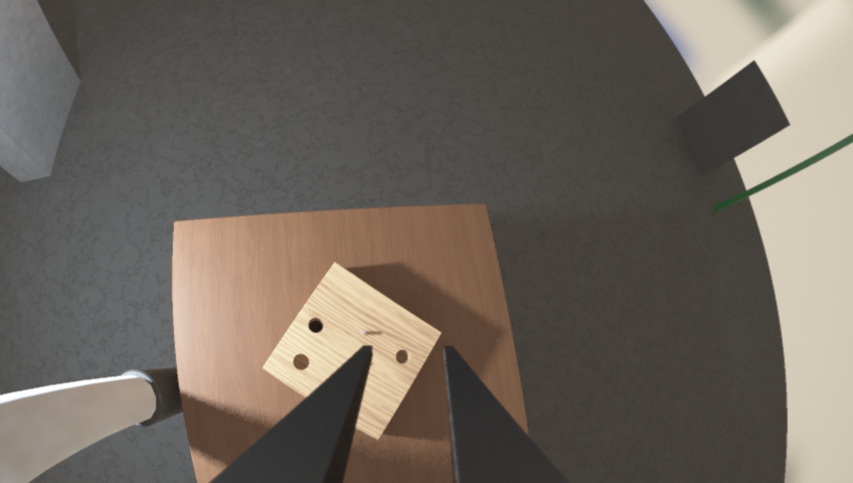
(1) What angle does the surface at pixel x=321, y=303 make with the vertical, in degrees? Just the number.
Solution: 90
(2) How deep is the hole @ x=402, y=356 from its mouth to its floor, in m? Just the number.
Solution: 0.02
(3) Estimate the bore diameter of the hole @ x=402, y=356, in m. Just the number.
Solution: 0.02
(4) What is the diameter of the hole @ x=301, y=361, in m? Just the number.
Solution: 0.02
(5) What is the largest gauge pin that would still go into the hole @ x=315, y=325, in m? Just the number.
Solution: 0.02
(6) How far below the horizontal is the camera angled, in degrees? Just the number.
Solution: 65
